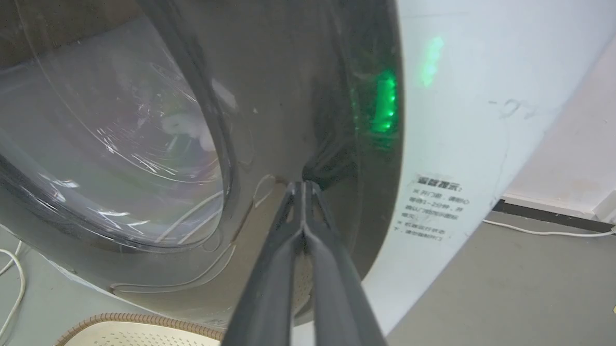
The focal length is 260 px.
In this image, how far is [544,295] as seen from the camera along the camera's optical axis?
2.020 feet

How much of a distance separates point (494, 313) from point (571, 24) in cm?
70.3

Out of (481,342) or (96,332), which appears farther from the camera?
(481,342)

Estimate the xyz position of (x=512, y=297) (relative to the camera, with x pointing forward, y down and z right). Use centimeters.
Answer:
(60.9, 30.1, 49.2)

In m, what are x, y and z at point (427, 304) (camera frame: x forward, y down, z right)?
(0.581, 0.301, 0.271)

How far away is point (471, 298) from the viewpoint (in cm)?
59.9

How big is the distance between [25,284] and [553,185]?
4.546ft

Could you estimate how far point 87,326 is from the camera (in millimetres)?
338

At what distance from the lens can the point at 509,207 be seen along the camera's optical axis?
78.5 centimetres

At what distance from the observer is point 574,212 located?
29.10 inches

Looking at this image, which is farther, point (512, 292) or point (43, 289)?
point (512, 292)

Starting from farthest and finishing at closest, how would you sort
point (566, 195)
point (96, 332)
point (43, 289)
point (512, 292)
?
point (566, 195)
point (512, 292)
point (43, 289)
point (96, 332)

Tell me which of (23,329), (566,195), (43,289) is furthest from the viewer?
(566,195)

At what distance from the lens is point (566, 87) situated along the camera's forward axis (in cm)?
9.2

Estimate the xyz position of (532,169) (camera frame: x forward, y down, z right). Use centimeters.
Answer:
(70.3, -1.1, 61.6)

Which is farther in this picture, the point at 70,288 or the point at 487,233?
the point at 487,233

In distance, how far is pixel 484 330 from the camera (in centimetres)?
54.6

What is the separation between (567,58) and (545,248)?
907 millimetres

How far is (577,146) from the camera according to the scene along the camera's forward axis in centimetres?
64.9

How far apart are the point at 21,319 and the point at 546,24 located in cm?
85.4

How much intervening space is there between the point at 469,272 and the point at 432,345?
231mm

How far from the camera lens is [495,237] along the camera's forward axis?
74.8cm

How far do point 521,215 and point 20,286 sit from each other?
135.7 centimetres
